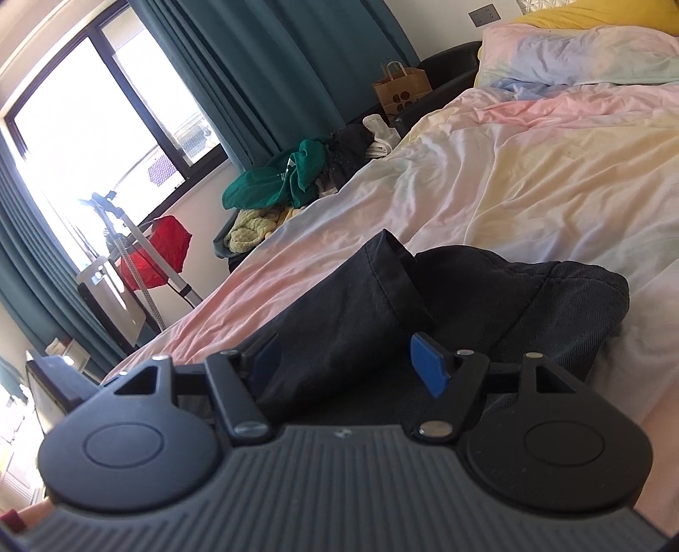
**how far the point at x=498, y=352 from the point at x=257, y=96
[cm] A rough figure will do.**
165 cm

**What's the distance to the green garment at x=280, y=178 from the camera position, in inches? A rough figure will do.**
57 in

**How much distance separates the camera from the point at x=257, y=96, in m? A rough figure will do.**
1.44 m

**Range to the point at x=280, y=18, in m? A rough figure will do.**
1.34 m

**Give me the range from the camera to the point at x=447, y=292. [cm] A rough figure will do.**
26 cm

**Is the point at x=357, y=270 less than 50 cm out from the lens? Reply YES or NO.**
YES

